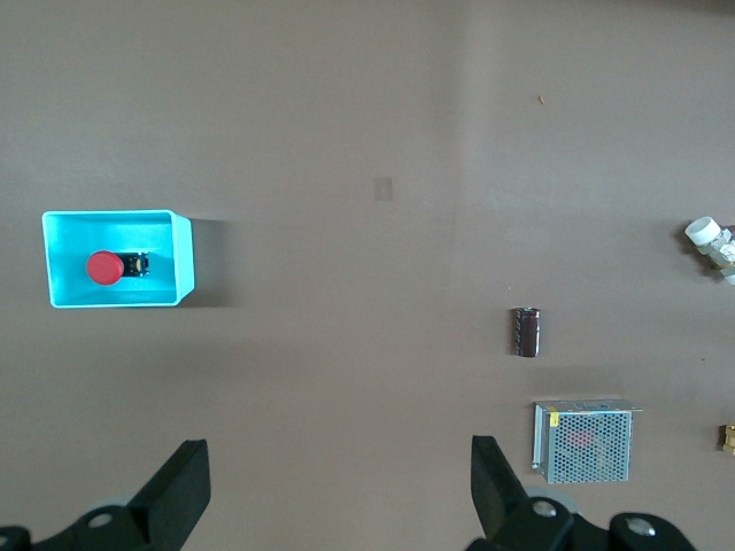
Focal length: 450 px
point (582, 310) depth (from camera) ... 60 centimeters
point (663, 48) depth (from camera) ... 56 centimeters
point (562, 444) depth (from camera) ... 58 centimeters
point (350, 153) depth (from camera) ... 56 centimeters
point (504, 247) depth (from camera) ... 58 centimeters
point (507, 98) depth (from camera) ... 56 centimeters
